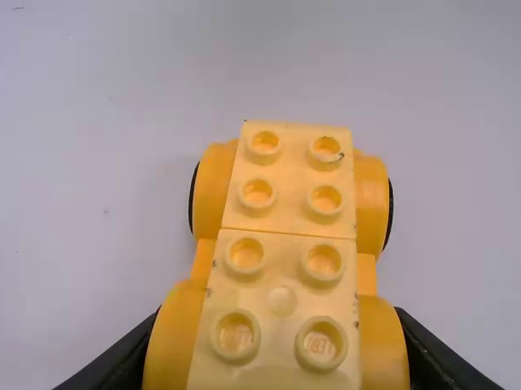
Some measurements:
- Give the sideways, vertical and forward/back distances from the fingertips to the block located at x=292, y=181. Tell me briefly.
- 0.004 meters right, 0.042 meters up and 0.008 meters forward from the fingertips.
